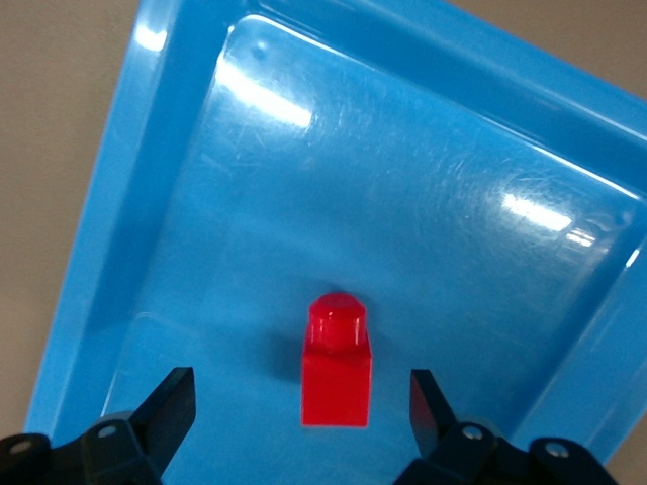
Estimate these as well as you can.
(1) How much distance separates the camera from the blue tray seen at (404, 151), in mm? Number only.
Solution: 175
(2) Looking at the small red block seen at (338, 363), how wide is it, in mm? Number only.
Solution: 30
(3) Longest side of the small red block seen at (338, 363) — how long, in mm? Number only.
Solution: 61
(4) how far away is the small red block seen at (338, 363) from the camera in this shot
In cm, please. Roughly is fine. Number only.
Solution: 17
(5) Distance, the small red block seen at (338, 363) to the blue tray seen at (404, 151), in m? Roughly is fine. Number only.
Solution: 0.10
